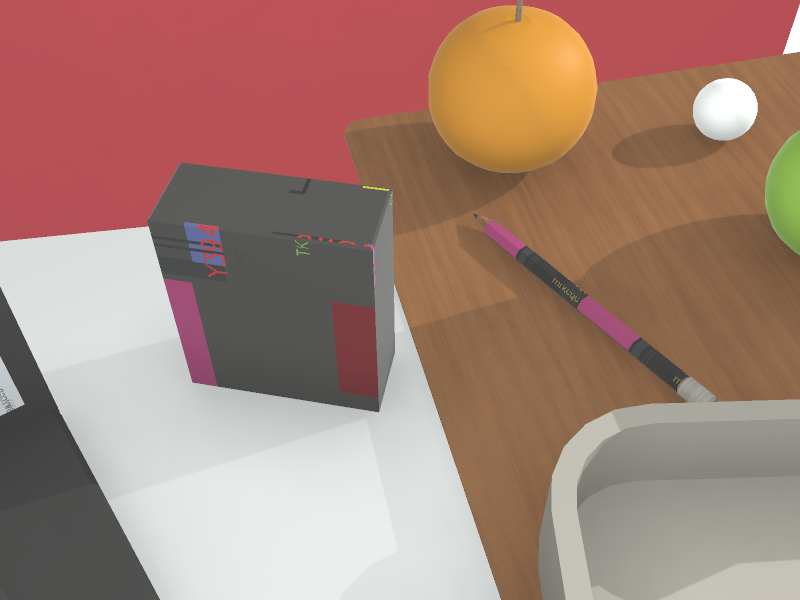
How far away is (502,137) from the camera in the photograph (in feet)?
1.253

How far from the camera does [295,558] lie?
11.59 inches

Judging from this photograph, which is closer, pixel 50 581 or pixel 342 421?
pixel 50 581

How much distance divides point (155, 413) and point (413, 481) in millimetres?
97

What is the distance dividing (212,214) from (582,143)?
0.708ft

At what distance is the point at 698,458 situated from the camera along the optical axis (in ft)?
0.982

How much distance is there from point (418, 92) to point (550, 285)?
1.450 feet

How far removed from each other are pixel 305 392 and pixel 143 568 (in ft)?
0.272

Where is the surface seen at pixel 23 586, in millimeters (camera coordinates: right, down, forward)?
(-112, 86, 276)

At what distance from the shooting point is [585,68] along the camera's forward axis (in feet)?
1.260

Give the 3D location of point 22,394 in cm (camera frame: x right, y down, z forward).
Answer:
(-12.6, 3.2, 30.9)

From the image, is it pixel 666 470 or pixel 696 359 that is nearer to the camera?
pixel 666 470

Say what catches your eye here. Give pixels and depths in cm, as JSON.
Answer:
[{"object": "ball", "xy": [725, 109], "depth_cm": 41.7}]

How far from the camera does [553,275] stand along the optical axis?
36.7cm

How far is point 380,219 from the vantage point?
0.281 meters

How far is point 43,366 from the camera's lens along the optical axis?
1.143 feet

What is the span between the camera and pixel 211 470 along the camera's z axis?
317 millimetres

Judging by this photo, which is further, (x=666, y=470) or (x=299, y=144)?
(x=299, y=144)
